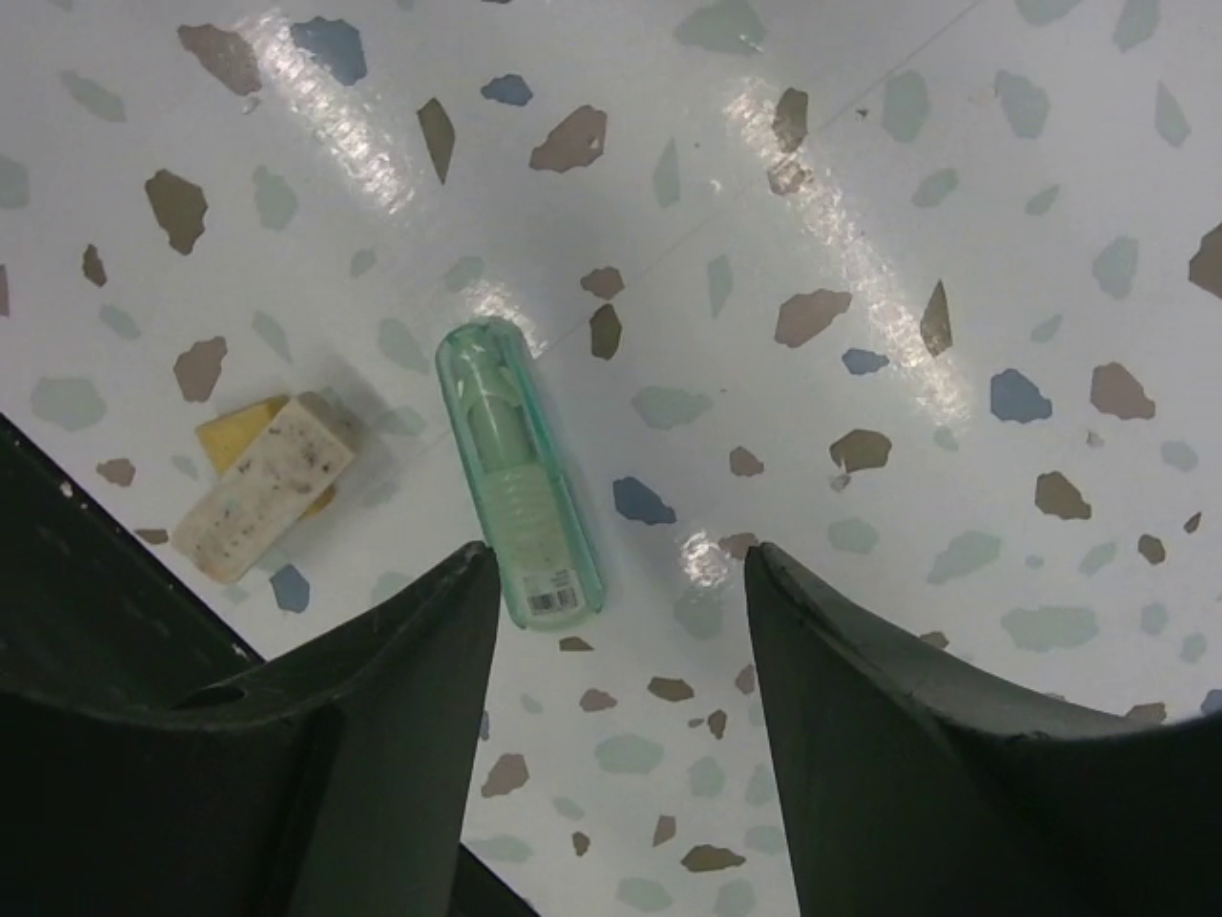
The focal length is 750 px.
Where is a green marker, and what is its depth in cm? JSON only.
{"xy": [510, 463], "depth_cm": 19.4}
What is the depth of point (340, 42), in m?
0.175
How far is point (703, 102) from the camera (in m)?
0.176
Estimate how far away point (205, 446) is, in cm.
19.5
